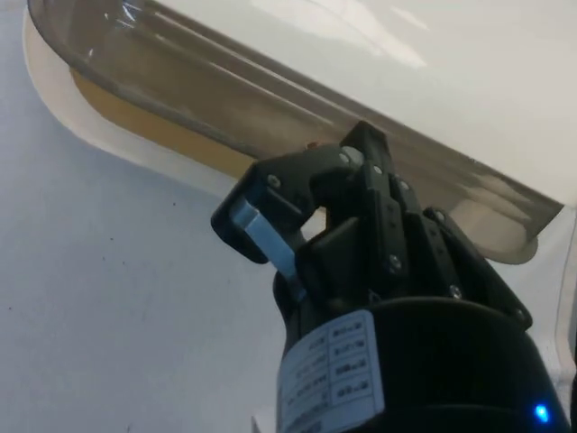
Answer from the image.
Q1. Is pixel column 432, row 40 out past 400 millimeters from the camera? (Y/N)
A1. N

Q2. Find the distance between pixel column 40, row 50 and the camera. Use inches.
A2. 13 inches

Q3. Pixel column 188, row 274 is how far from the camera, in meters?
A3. 0.58 meters

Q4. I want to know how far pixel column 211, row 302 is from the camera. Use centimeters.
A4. 60 centimeters

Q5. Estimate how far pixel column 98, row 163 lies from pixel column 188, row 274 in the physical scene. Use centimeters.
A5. 15 centimeters

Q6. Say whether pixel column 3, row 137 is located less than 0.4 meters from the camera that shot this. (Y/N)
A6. N

